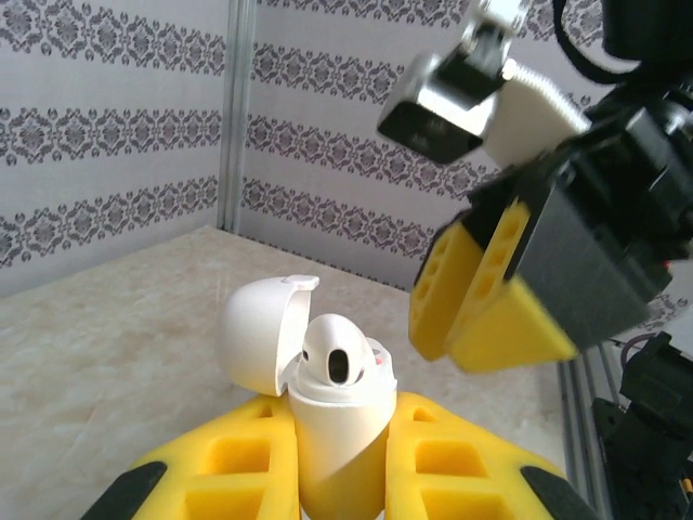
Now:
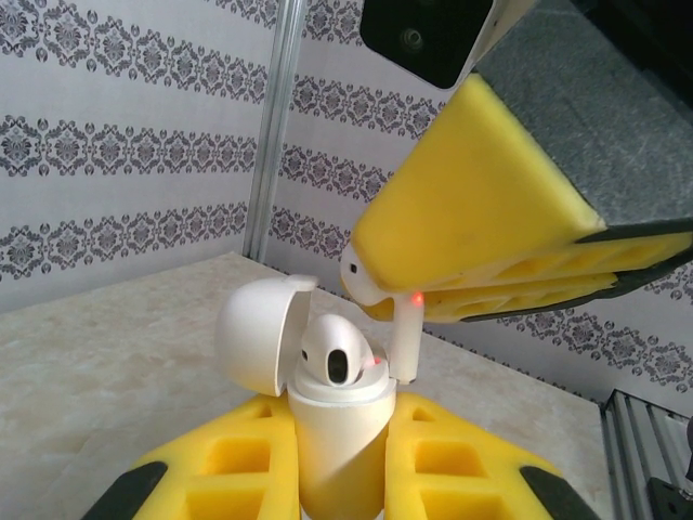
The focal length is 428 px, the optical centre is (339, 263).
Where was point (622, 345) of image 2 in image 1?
hidden
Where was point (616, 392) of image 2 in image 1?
hidden
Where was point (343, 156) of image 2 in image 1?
[308, 124]
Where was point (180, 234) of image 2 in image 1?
[154, 212]
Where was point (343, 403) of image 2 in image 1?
moved
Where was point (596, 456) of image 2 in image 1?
[550, 385]
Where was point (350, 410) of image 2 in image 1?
moved
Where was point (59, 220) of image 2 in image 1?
[33, 208]
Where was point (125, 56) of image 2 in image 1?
[79, 37]
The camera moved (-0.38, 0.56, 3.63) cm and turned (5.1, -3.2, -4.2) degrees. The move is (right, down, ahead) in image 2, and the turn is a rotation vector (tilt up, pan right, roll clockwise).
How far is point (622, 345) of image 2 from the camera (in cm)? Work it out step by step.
Same point in image 1: hidden, so can't triangulate
Depth ≈ 65.8 cm
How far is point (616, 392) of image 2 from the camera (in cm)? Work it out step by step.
Same point in image 1: hidden, so can't triangulate
Depth ≈ 66.9 cm
